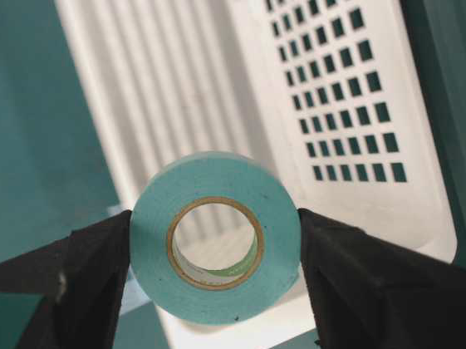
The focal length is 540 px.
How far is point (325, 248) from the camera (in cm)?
12.5
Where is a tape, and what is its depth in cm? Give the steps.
Pixel: (228, 295)
Endpoints: (215, 152), (215, 324)
Span in pixels = 324 − 152 = 172 px
Real span ≈ 5.3 cm
Depth = focal length × real span / span in pixels = 540 × 5.3 / 172 = 16.6 cm
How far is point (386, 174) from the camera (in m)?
0.285
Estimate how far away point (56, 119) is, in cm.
32.6
